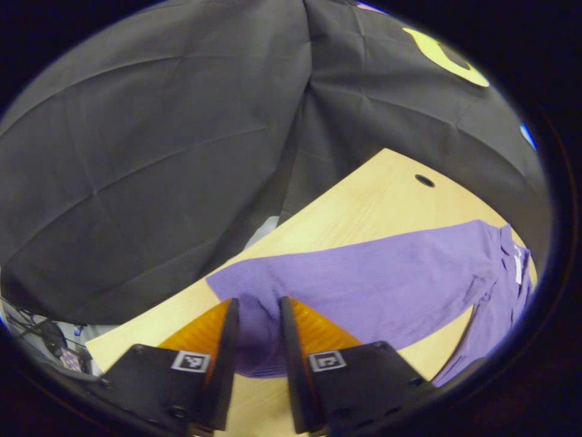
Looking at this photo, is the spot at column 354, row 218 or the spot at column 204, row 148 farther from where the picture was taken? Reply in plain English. Farther: the spot at column 204, row 148
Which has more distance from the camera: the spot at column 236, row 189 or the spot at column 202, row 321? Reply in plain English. The spot at column 236, row 189, it's more distant.
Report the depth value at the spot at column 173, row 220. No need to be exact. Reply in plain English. Close to 24 inches.
